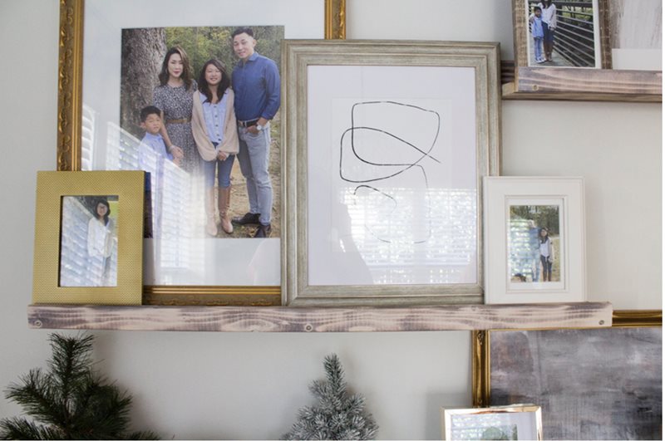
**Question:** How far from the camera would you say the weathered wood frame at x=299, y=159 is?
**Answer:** 51.2 in

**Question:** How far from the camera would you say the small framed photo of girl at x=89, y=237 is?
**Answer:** 50.7 in

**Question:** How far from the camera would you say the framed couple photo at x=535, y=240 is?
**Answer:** 51.1 in

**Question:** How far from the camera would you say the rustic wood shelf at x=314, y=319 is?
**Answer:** 49.3 in

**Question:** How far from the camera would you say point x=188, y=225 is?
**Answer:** 52.0 in

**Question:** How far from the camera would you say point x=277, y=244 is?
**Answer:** 52.0 in

